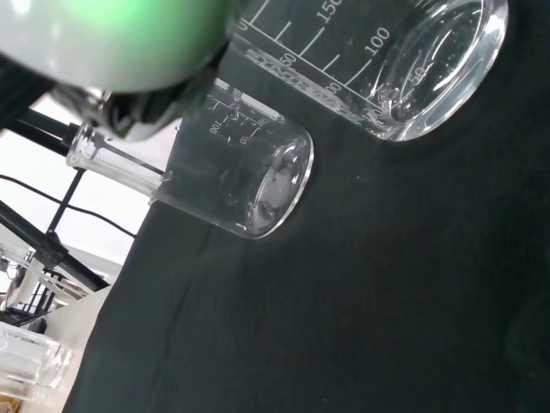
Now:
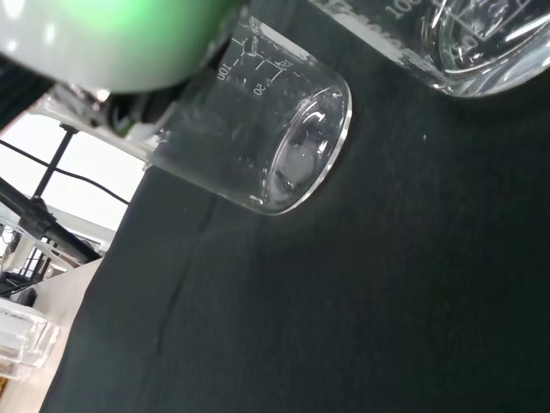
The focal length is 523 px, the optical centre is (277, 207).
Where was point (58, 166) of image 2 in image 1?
[70, 203]
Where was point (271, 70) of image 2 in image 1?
[250, 128]
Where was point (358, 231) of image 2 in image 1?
[315, 247]
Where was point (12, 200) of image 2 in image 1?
[28, 234]
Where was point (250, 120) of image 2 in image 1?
[236, 165]
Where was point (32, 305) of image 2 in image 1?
[43, 332]
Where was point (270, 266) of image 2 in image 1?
[254, 278]
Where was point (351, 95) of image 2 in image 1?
[313, 143]
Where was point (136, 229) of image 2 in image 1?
[143, 256]
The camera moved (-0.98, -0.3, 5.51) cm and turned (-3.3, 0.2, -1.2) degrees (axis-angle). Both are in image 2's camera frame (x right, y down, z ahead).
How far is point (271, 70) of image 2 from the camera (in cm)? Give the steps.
In image 1: (250, 128)
Lens distortion: small
Corrected for the turn = (250, 128) rotated by (3.3, -0.2, 1.2) degrees = (250, 96)
Shift in y = 96 − 70 = 26 px
Pixels from centre = 96 − 207 = -111 px
Depth = (focal length × move down − pixels from centre × move ahead) / shift = (523 × (-0.3) − (-111) × 5.51) / 26 = (-156.9 − (-611.61)) / 26 = 454.71 / 26 = 17.5 cm
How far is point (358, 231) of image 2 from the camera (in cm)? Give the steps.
In image 1: (315, 247)
Lens distortion: small
Corrected for the turn = (315, 247) rotated by (3.3, -0.2, 1.2) degrees = (313, 218)
Shift in x = 313 − 358 = -45 px
Pixels from centre = 313 − 277 = 36 px
Depth = (focal length × move right − pixels from centre × move ahead) / shift = (523 × (-0.98) − 36 × 5.51) / (-45) = (-512.54 − 198.36) / (-45) = -710.9 / (-45) = 15.8 cm
